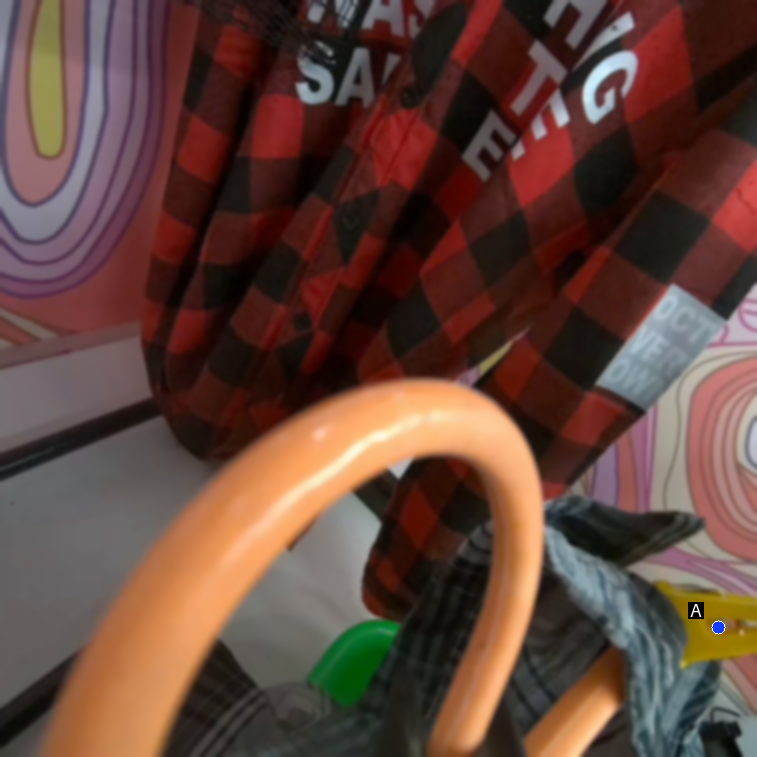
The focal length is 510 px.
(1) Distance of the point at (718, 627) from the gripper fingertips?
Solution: 4.2 in.
